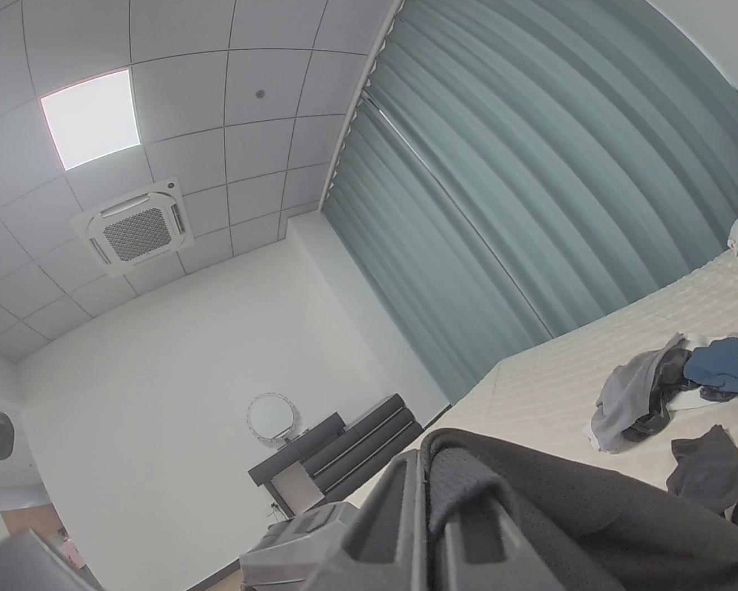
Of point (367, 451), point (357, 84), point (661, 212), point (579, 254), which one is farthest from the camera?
point (367, 451)

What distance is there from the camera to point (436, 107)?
5.882 feet

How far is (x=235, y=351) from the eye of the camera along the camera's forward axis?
119.74 inches

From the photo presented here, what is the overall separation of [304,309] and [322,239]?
0.861m

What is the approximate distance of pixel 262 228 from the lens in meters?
3.354

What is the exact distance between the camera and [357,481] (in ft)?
8.028

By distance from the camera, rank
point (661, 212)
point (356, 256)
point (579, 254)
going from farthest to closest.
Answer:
1. point (356, 256)
2. point (579, 254)
3. point (661, 212)

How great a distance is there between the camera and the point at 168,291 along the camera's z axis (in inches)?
121.31

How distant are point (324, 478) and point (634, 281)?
2.861m

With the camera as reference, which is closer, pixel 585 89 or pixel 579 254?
pixel 585 89

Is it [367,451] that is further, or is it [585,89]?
[367,451]

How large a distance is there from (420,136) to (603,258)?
1541 millimetres

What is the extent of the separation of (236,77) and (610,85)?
88.73 inches

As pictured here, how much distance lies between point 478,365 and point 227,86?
2.976m

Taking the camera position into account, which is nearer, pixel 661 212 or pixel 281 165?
pixel 661 212

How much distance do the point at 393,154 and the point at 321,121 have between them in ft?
2.499

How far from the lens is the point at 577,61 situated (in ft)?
3.204

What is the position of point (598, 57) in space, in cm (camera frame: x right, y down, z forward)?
(106.1, -120.3, 88.9)

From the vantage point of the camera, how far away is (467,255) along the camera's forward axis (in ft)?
6.871

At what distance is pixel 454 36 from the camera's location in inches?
56.68

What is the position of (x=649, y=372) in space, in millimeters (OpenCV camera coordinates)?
(572, 161, 412)

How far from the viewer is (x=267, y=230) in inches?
135.32

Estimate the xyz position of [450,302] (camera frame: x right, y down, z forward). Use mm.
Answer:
(707, 63, 2449)
